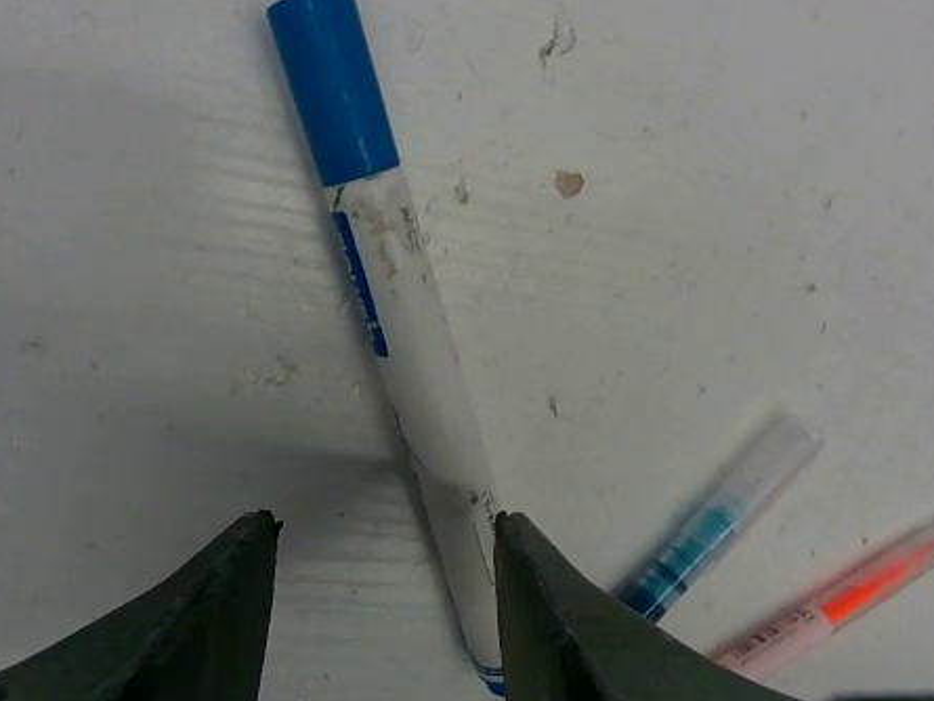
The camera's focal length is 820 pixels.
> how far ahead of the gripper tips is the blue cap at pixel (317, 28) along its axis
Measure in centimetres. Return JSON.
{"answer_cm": 5.3}
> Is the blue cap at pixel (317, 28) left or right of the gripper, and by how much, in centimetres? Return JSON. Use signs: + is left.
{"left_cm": 1.2}
